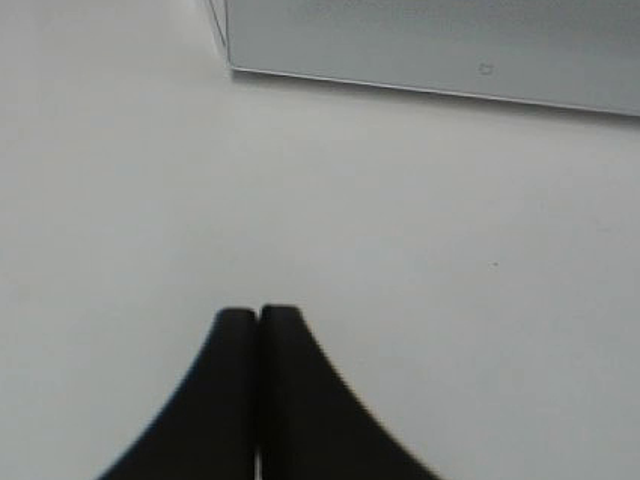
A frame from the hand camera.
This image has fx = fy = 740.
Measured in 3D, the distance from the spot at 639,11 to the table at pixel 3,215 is forty centimetres.
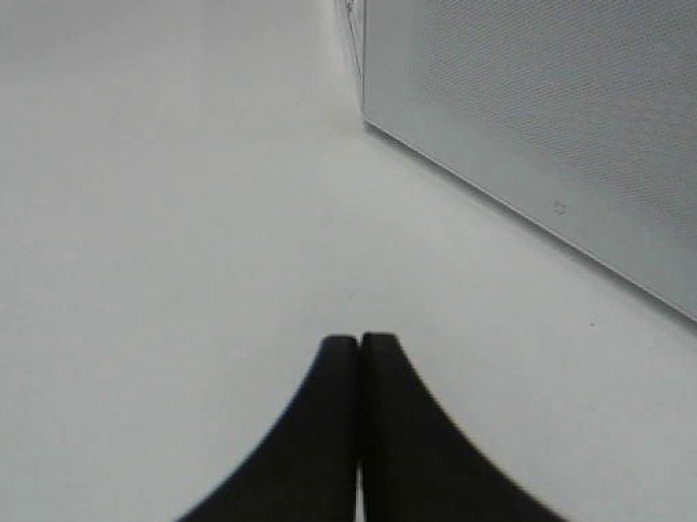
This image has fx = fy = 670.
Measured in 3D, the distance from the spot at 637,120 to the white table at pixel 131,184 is thirty-five centimetres.
